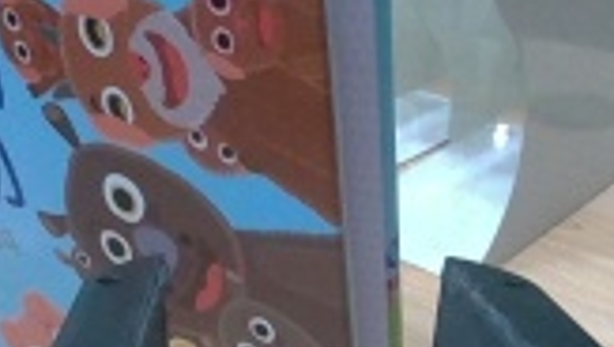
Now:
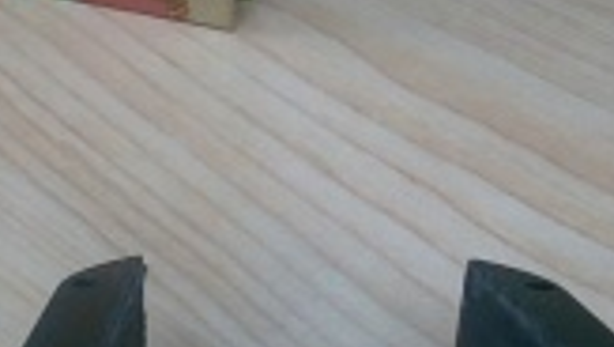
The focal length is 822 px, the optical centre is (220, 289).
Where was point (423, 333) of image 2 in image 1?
out of view
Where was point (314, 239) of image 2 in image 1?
out of view
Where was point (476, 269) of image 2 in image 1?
on the gripper
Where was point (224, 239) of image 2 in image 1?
out of view
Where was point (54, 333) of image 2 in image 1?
on the gripper
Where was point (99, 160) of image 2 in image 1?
out of view
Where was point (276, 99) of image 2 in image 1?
out of view
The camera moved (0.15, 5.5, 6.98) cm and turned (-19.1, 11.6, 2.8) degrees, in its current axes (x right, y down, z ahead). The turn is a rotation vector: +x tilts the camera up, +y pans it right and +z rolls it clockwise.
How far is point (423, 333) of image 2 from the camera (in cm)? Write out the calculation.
Match in image 1: out of view, so can't triangulate
Estimated depth ~ 13.0 cm
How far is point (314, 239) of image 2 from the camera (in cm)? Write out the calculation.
Match in image 1: out of view, so can't triangulate
Estimated depth ~ 14.2 cm
